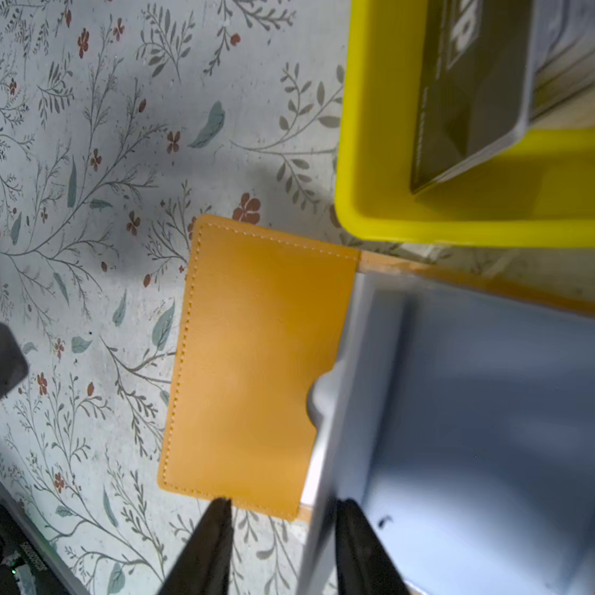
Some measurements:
The distance separating the top bluish sleeve page located at (483, 416) from the fingertips is 65 millimetres.
The distance separating the mustard card holder located at (256, 361) from the fingertips is 51 millimetres.
